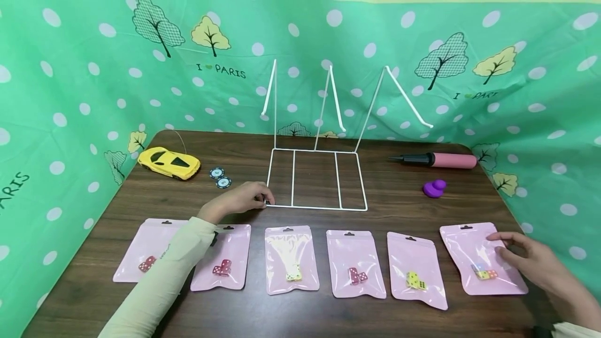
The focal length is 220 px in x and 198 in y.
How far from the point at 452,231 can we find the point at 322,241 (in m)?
0.291

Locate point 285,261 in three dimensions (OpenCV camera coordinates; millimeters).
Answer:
(-15, 209, 448)

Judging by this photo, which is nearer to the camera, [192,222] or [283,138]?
[192,222]

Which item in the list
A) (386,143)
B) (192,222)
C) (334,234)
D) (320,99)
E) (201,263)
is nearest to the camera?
(192,222)

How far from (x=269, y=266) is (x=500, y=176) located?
2.144 ft

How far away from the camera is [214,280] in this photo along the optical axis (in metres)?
0.426

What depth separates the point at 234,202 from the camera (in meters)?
0.436

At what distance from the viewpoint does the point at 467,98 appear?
0.518 meters

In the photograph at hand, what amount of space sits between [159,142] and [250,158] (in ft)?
0.997

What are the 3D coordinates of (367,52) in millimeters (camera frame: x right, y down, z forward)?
(140, -245, 413)

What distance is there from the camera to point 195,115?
2.151 feet

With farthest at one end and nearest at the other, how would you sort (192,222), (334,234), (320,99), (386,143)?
(386,143)
(320,99)
(334,234)
(192,222)

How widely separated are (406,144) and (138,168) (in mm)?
798

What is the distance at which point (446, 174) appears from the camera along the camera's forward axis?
24.28 inches

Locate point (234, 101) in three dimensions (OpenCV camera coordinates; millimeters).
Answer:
(-155, -202, 585)

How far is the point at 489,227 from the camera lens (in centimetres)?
47.7

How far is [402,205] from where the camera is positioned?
55.6 centimetres

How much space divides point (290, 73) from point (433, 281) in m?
0.578

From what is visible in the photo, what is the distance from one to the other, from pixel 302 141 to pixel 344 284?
45.6 cm

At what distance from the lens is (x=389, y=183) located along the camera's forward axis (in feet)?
1.956

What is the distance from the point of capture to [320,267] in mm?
446

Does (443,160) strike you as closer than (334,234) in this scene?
No

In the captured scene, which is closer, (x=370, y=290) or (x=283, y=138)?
(x=370, y=290)
